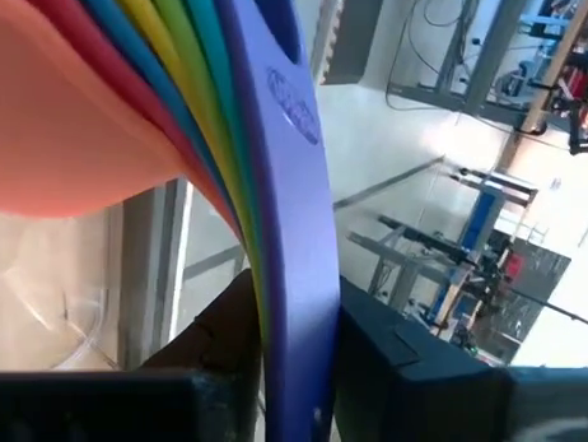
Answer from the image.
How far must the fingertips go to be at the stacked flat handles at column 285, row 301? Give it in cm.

4.2 cm

